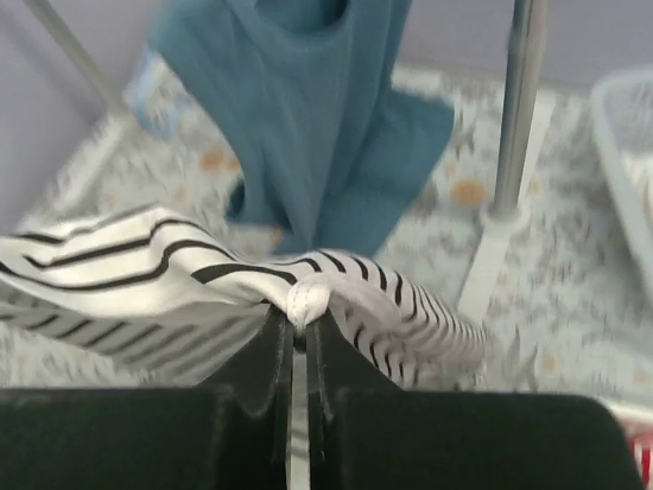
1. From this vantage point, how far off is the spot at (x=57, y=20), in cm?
57.7 centimetres
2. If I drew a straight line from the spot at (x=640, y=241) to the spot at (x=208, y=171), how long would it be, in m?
0.545 metres
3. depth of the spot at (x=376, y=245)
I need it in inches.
22.8 inches
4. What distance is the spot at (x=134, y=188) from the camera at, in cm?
71.0 centimetres
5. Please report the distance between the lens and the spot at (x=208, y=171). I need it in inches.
27.4 inches
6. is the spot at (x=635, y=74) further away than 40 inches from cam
Nope
